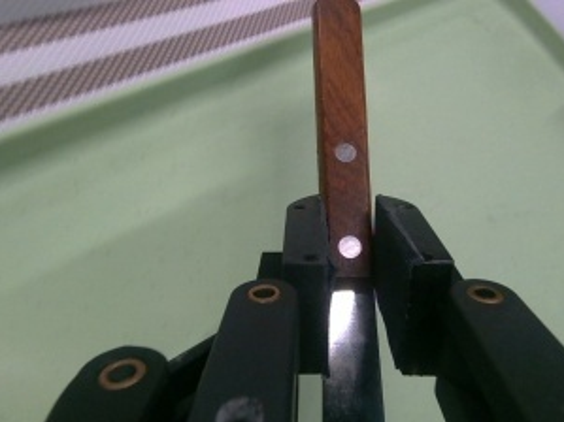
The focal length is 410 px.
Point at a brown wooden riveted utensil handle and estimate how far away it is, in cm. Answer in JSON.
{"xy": [342, 108], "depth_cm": 10.8}
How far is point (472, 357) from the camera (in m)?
0.063
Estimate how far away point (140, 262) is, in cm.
11.8
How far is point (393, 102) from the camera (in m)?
0.194
